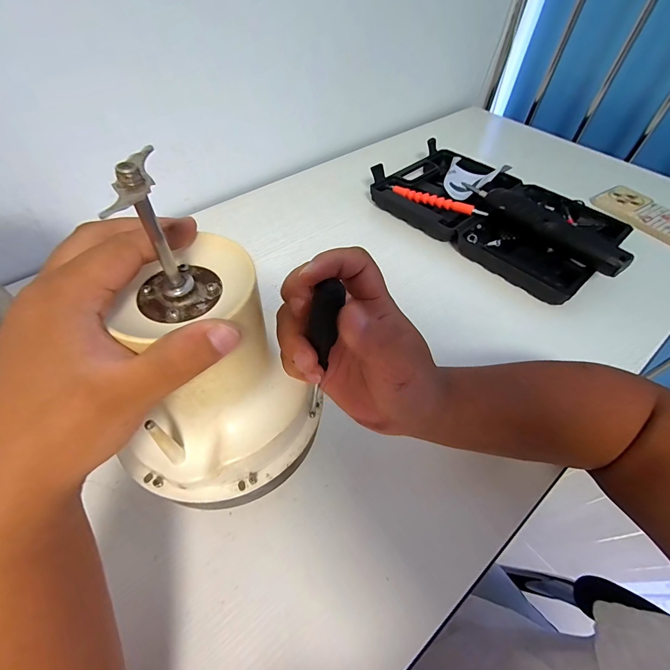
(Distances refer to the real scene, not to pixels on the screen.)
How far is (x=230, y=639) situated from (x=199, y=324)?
9.60 inches

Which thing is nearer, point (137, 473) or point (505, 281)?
point (137, 473)

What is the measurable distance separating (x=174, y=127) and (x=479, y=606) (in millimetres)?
1894

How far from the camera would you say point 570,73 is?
0.788 meters

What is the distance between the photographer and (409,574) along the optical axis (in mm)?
272

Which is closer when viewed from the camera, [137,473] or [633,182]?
[137,473]

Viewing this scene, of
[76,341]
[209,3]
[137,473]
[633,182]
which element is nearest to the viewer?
[76,341]

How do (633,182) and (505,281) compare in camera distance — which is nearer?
(505,281)

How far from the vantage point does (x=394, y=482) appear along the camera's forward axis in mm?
313

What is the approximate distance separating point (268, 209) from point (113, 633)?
1.804 ft

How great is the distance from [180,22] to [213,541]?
5.778 feet

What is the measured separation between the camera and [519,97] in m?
0.932

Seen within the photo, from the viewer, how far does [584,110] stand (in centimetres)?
80.2

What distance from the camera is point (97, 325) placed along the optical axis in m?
0.137

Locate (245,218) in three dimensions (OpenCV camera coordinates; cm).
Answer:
(-15.0, -19.7, 56.7)

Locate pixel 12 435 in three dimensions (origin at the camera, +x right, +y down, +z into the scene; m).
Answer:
(-0.113, 0.035, 0.119)

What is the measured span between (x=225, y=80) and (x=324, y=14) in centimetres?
49.3

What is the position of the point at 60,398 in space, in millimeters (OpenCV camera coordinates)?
(-100, 23, 123)

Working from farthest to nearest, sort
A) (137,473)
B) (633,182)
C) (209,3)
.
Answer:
(209,3), (633,182), (137,473)

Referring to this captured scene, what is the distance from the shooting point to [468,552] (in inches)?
11.22

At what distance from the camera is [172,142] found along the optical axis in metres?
1.552

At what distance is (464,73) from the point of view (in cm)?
95.7

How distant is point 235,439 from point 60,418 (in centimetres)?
9.5
